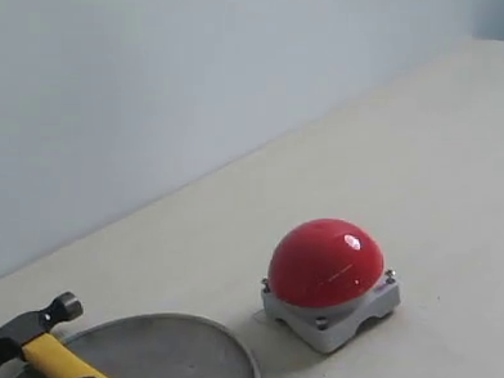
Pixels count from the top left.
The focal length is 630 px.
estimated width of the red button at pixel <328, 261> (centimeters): 9
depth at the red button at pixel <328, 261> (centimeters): 46
